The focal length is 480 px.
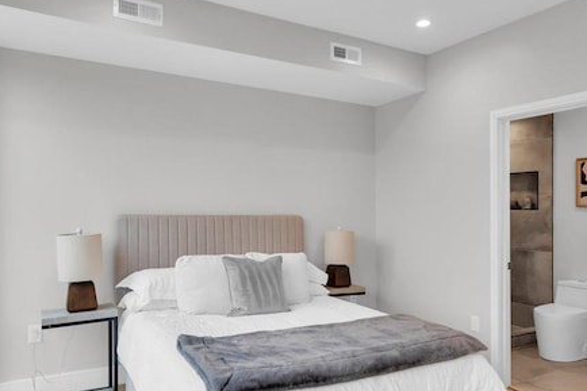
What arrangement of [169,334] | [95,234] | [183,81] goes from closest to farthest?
1. [169,334]
2. [95,234]
3. [183,81]

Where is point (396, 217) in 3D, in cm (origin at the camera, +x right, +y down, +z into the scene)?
(101, 21, 461)

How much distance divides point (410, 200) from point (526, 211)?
158 cm

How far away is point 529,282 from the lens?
5032mm

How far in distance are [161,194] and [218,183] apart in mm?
485

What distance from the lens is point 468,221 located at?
3789 millimetres

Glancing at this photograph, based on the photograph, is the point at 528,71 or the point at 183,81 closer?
the point at 528,71

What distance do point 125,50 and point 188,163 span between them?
997 mm

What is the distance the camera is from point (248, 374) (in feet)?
6.56

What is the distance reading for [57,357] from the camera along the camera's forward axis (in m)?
3.53

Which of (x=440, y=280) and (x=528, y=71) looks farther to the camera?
(x=440, y=280)

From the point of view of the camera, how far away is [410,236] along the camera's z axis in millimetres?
4432

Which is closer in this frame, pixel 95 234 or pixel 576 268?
pixel 95 234

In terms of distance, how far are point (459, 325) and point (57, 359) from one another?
10.1ft

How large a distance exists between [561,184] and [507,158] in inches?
65.1

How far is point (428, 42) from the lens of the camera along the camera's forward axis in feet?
12.9

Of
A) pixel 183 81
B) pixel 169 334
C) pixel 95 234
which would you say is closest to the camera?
pixel 169 334

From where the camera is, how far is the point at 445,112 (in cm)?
404

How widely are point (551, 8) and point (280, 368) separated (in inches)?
117

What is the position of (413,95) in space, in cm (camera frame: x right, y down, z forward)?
(111, -92, 439)

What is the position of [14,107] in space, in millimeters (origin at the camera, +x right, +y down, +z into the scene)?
(-1937, -609, 3451)

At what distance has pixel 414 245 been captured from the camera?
4.37 metres

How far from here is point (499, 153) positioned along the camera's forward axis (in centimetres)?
358
